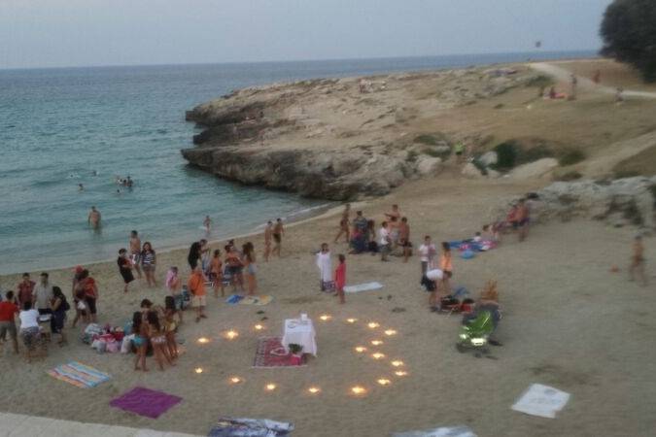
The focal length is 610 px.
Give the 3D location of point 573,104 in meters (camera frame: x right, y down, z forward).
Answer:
(14.04, -6.52, 34.97)

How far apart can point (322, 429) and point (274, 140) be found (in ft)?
109

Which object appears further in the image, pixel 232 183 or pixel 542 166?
pixel 232 183

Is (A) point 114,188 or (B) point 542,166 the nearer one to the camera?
(B) point 542,166

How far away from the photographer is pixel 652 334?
40.7 feet

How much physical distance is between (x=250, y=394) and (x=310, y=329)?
180cm

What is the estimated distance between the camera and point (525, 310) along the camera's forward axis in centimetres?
1418

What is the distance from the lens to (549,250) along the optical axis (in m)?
18.3

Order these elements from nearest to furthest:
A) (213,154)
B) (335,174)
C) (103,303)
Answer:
(103,303) < (335,174) < (213,154)

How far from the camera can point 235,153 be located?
3850 cm

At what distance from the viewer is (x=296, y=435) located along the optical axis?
31.4 feet

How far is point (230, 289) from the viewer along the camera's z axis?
54.6 ft

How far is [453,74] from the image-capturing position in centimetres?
5497

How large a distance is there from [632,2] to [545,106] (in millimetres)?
10639

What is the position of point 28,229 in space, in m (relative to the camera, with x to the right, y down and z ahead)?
(-13.65, 0.51, 27.92)

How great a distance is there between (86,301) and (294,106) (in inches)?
1599

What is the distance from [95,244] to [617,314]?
65.5 ft

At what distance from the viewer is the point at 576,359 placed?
38.2ft

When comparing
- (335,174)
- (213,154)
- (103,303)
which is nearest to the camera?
(103,303)

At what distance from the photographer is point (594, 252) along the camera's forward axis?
1762cm

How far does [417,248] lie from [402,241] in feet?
4.53

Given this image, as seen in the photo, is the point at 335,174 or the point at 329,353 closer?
the point at 329,353

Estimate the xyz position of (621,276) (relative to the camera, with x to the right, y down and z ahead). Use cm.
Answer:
(746, 147, 1556)
